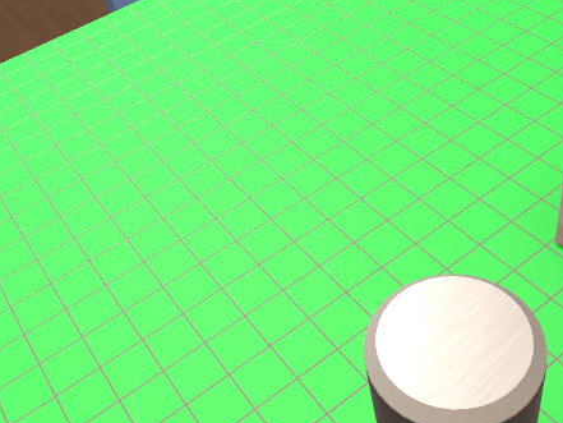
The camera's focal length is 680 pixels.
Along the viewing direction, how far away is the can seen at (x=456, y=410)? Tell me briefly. 18.0 centimeters, roughly.
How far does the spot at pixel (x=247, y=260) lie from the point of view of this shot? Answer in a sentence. I'd say 41.2 centimeters.
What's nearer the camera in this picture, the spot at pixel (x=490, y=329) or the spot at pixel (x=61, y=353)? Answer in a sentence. That would be the spot at pixel (x=490, y=329).
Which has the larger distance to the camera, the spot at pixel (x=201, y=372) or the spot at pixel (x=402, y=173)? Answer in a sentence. The spot at pixel (x=402, y=173) is further.
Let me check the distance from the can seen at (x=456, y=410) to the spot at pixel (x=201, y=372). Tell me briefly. Somewhere around 20.7 centimeters.
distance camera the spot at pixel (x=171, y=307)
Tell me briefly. Close to 39.8 centimeters.
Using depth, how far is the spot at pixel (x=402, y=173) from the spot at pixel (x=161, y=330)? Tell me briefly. Estimated: 17.8 centimeters.
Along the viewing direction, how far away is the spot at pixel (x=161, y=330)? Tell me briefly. 38.8 centimeters from the camera.
